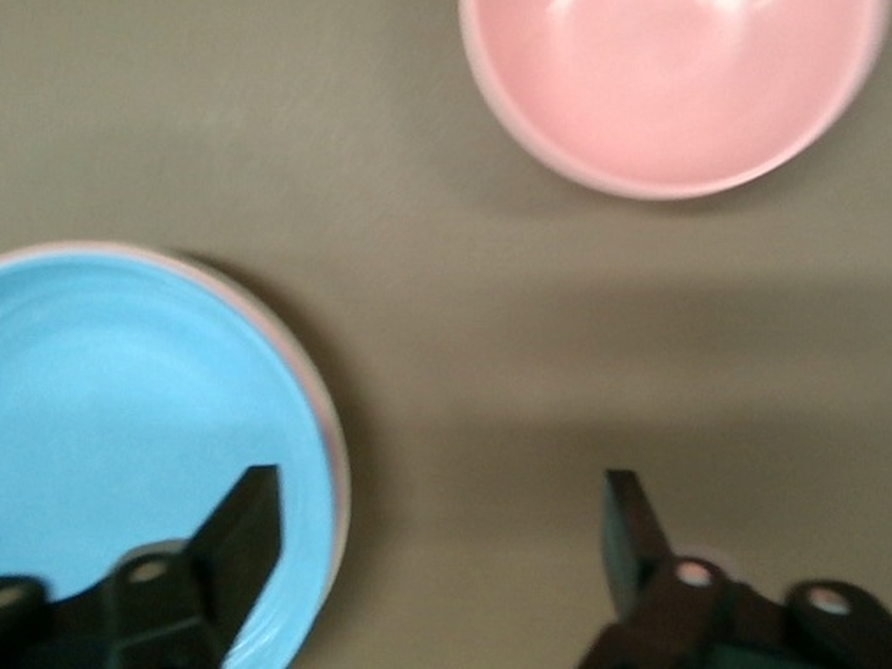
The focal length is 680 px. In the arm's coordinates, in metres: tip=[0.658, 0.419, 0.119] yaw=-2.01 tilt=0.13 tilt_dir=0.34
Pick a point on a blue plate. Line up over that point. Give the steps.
Blue plate: at (106, 382)
Where the gripper would land: (489, 386)
Offset right in the image ≈ -0.158 m
Offset up in the image ≈ 0.004 m
Image right, in the arm's axes = (cos(yaw), sin(yaw)) = (cos(-2.01), sin(-2.01)) = (-0.425, -0.905)
Image up, in the arm's axes = (-sin(yaw), cos(yaw)) = (0.905, -0.425)
Move = offset right × image right + offset up × image up = -0.158 × (-0.425, -0.905) + 0.004 × (0.905, -0.425) = (0.071, 0.141) m
New position = tip + move = (0.658, 0.419) + (0.071, 0.141) = (0.729, 0.560) m
Length of the move = √(0.071² + 0.141²) = 0.158 m
Lined up already (within 0.02 m)? 0.158 ≥ 0.02, so no
